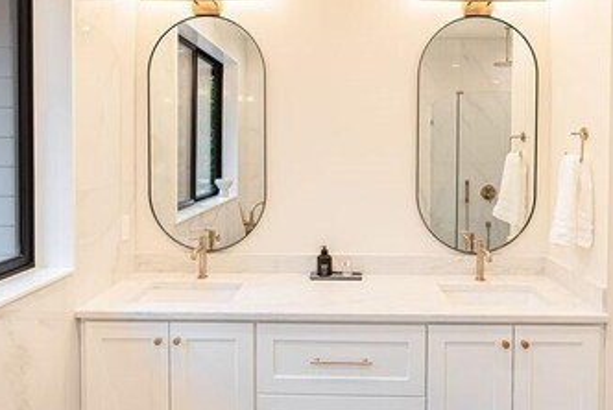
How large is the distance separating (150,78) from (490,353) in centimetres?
200

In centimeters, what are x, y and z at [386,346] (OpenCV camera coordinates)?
(32, 54, 215)

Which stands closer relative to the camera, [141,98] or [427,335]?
[427,335]

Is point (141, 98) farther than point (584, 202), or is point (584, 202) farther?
point (141, 98)

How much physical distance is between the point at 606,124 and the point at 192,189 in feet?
6.19

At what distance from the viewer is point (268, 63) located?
2.65 metres

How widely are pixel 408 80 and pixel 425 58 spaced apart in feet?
0.44

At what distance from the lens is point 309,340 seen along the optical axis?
85.2 inches

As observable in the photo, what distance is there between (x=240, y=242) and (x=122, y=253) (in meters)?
0.55

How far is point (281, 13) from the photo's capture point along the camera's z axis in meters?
2.62

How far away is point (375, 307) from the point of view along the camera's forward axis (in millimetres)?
2199

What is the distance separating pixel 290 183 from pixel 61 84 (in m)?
1.13

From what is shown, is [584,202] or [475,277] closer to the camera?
[584,202]

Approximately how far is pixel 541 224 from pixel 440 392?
102 centimetres

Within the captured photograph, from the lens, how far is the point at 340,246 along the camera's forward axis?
8.90ft

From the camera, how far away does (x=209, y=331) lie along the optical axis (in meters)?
2.18

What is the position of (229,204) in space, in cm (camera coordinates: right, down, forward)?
(-38, -1, 273)

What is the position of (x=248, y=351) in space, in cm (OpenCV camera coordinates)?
(-22, 56, 218)

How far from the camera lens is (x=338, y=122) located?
8.71ft

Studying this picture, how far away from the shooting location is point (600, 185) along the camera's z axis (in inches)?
81.2

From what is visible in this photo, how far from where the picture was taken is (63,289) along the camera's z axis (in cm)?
208
